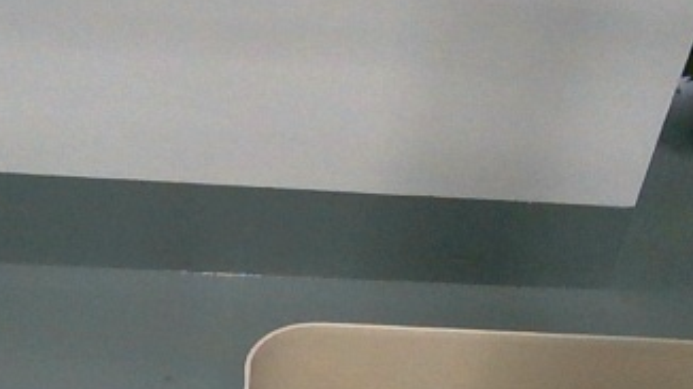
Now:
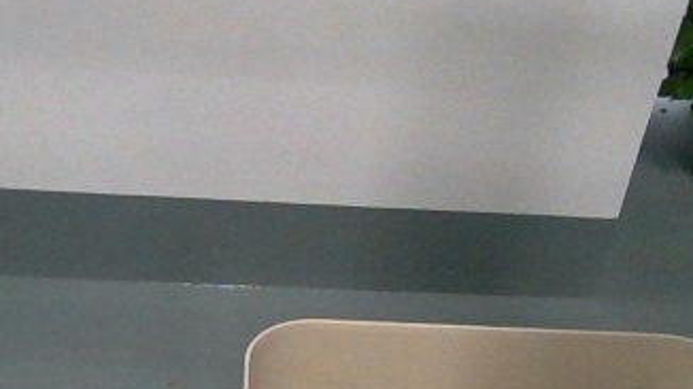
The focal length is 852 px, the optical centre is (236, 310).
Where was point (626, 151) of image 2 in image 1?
[645, 138]
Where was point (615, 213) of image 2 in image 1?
[632, 202]
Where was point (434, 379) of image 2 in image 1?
[447, 386]
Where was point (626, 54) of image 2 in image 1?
[649, 35]
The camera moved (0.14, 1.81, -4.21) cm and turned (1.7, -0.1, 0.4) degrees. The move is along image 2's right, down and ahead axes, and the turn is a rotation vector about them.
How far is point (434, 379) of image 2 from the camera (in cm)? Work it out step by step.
In image 1: (447, 386)
Lens distortion: small
Corrected for the turn = (447, 386) rotated by (-1.7, 0.1, -0.4) degrees = (450, 410)
Disparity in y = 410 − 379 = 31 px
Pixels from centre = 410 − 310 = 100 px
Depth = (focal length × move down − pixels from centre × move ahead) ÷ disparity = (852 × 1.81 − 100 × (-4.21)) ÷ 31 = (1542.12 − (-421)) ÷ 31 = 1963.12 ÷ 31 = 63.3 cm
